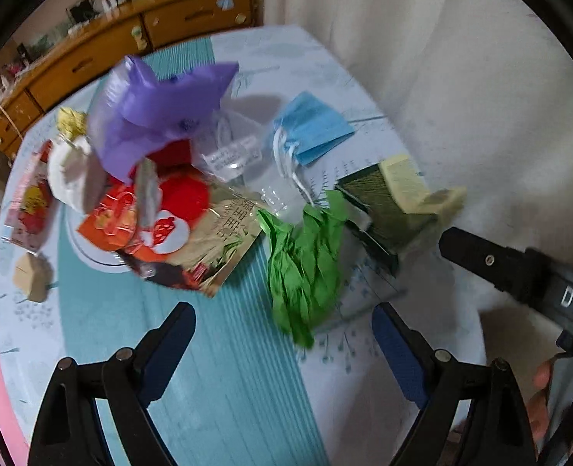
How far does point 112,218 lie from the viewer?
0.163 meters

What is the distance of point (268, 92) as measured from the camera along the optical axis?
9.90 inches

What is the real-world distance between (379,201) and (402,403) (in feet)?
0.567

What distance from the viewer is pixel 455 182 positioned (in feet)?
0.686

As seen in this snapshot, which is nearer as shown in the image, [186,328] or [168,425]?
[186,328]

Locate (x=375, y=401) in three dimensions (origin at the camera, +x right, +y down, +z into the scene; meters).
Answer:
(0.074, 0.136, 0.147)

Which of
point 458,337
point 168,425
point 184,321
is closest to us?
point 184,321

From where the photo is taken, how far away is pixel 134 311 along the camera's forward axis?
161mm

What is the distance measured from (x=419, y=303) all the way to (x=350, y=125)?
187 millimetres

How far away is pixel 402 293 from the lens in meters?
0.179

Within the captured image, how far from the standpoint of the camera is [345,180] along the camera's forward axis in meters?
0.176

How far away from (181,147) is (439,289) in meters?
0.266

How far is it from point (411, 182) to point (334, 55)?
0.921 ft

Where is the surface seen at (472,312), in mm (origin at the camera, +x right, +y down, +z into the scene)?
(187, 77, 174)

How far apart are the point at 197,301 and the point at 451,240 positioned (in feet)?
0.580

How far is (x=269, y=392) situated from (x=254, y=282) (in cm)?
8.7

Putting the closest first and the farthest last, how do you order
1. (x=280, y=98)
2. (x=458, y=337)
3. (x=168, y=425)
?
1. (x=168, y=425)
2. (x=458, y=337)
3. (x=280, y=98)

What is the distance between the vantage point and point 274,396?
0.485 ft

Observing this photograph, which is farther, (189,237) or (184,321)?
(189,237)

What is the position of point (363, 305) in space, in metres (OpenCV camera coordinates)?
(0.061, 0.057, 0.175)

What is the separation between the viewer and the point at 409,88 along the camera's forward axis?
0.212 m

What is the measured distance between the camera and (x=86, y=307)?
0.512 ft

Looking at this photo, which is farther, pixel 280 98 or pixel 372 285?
pixel 280 98
